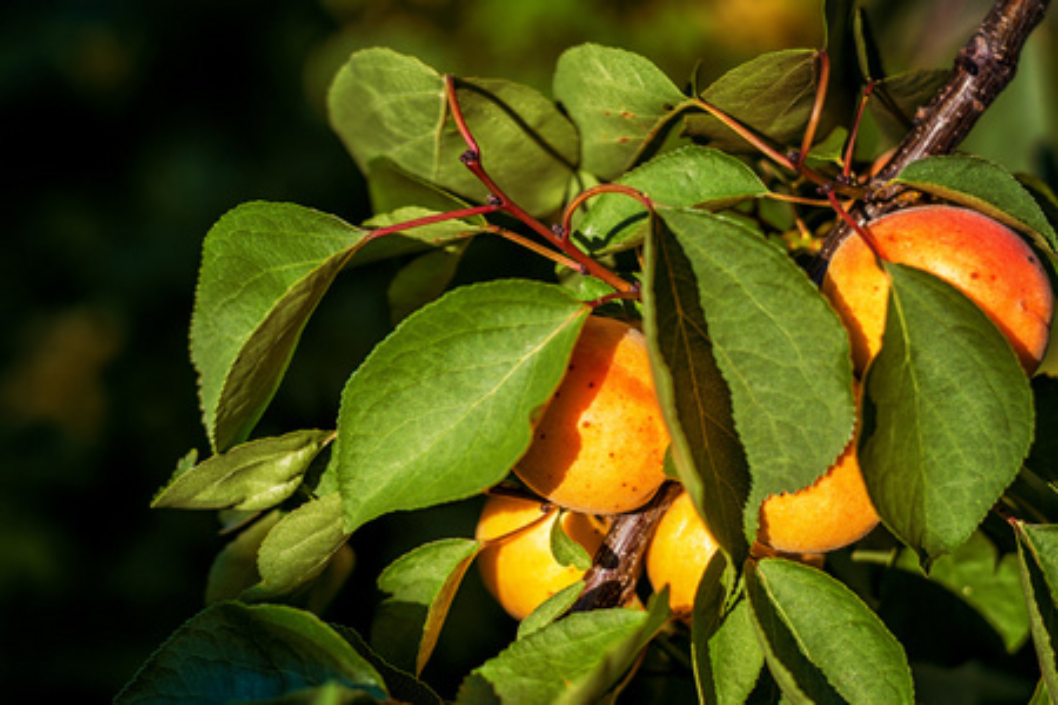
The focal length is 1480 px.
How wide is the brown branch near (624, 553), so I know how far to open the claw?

about 11 mm

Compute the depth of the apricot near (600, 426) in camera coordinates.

about 339 mm

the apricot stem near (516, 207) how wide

about 3 mm

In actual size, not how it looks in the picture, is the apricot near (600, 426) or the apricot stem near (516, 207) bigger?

the apricot stem

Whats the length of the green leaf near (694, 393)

about 73 mm

